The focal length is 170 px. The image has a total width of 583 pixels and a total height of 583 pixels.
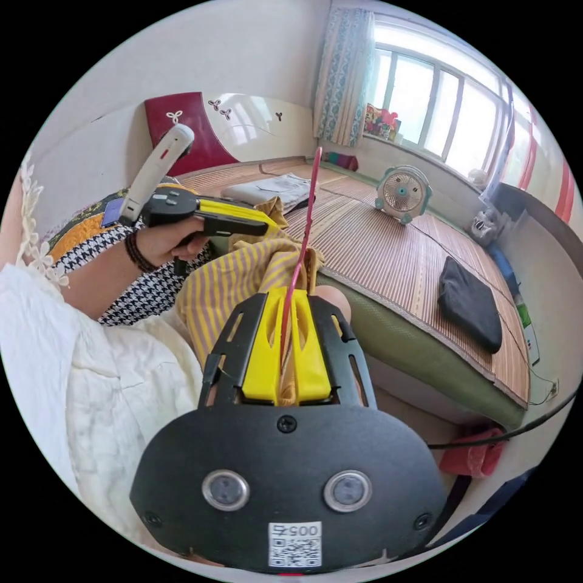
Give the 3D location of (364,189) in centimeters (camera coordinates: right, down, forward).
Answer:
(60.7, -89.7, 121.1)

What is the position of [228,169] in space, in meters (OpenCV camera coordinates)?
(-0.468, -0.905, 0.972)

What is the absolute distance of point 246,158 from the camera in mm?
1057

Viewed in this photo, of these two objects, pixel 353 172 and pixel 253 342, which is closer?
pixel 253 342

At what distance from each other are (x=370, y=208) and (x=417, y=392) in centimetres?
107.0

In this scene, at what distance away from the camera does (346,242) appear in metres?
0.64

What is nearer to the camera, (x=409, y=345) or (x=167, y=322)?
(x=167, y=322)

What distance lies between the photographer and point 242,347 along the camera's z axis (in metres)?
0.07

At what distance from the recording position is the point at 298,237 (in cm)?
62.3

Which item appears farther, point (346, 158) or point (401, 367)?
point (346, 158)

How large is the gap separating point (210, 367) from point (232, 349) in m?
0.01

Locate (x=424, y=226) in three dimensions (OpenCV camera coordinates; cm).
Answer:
(93.1, -48.6, 93.4)

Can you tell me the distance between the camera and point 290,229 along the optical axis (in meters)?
0.65

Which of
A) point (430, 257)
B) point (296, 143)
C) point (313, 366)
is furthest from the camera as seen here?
point (296, 143)

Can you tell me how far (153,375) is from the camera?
176 millimetres

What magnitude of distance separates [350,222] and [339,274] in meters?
0.37

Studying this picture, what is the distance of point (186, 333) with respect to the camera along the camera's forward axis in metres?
0.28

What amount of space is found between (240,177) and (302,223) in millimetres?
862

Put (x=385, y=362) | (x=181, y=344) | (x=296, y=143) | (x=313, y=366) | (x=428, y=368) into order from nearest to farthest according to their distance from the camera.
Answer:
(x=313, y=366) → (x=181, y=344) → (x=428, y=368) → (x=385, y=362) → (x=296, y=143)

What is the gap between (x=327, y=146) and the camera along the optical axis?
1664 millimetres

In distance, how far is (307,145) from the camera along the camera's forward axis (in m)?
1.56

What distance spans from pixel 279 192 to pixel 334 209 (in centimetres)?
32.0

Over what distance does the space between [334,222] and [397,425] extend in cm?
79.4
